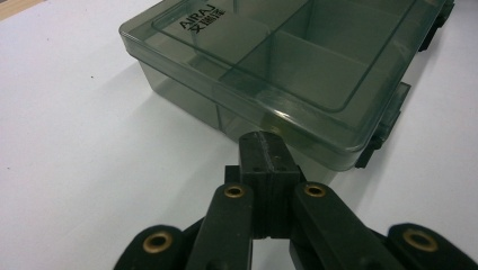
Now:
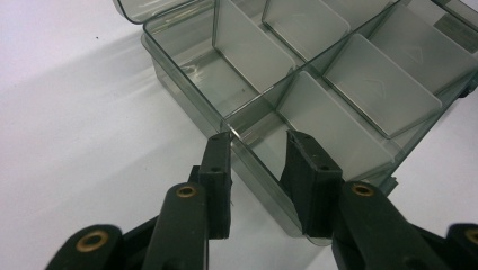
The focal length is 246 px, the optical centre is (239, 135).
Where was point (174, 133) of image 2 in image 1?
[180, 132]
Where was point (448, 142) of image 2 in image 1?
[448, 68]
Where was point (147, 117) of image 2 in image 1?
[151, 126]
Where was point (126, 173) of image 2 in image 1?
[144, 178]
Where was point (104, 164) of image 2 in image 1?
[120, 176]
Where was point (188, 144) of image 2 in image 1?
[197, 137]
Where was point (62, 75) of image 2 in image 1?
[67, 114]
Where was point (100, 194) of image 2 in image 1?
[123, 203]
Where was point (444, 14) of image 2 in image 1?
out of view
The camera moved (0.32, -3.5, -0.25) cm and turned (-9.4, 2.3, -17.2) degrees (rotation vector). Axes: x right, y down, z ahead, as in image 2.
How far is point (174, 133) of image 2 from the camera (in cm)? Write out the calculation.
Match in image 1: (180, 132)
Lens distortion: small
Corrected for the turn = (180, 132) rotated by (9.4, -2.3, 17.2) degrees = (178, 72)
Parallax in y = 72 - 133 = -61 px
Pixels from centre = 72 - 135 = -63 px
Depth = (focal length * move down - pixels from centre * move ahead) / parallax = (246 * (-3.5) - (-63) * (-0.25)) / (-61) = (-861 - 15.75) / (-61) = -876.75 / (-61) = 14.4 cm
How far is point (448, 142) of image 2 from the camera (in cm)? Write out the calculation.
Match in image 1: (448, 68)
Lens distortion: small
Corrected for the turn = (448, 68) rotated by (9.4, -2.3, 17.2) degrees = (455, 92)
Parallax in y = 92 - 142 = -50 px
Pixels from centre = 92 - 135 = -43 px
Depth = (focal length * move down - pixels from centre * move ahead) / parallax = (246 * (-3.5) - (-43) * (-0.25)) / (-50) = (-861 - 10.75) / (-50) = -871.75 / (-50) = 17.4 cm
